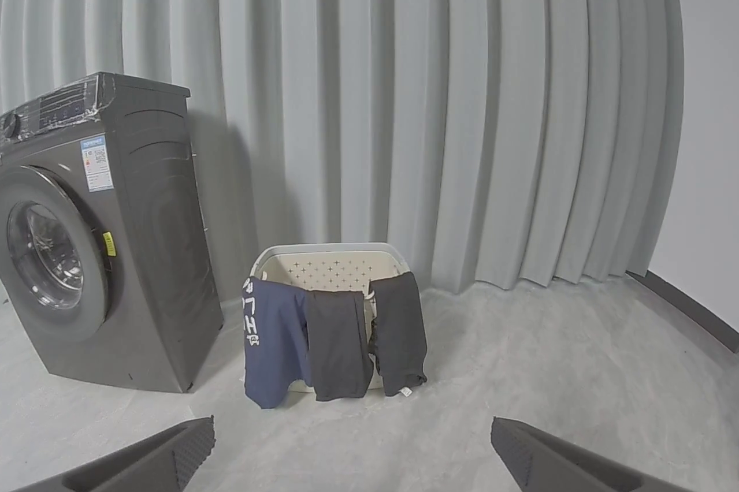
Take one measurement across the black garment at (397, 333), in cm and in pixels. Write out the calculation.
True size ≈ 12.8 cm
Opposite edges: (371, 338), (424, 329)
Size in the image = √((424 - 371)² + (338 - 329)²) = 54 px
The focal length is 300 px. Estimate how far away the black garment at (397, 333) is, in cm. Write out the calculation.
Distance from the camera = focal length × true size / size in the image = 300 × 12.8 / 54 = 71.1 cm
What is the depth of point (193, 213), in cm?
87.3
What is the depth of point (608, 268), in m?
1.280
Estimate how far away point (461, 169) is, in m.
1.073
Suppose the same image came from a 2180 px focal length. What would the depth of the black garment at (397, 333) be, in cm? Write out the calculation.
Distance from the camera = focal length × true size / size in the image = 2180 × 12.8 / 54 = 516.7 cm
